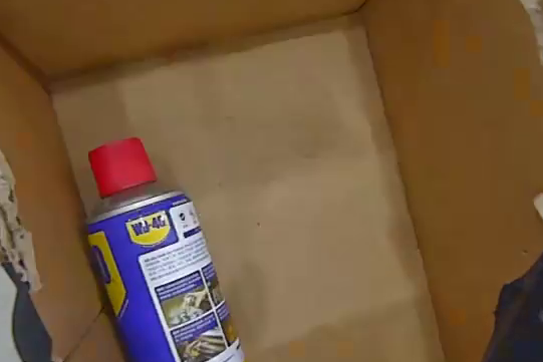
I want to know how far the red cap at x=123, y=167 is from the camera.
about 0.269 m
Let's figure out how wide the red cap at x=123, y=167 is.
about 0.031 m
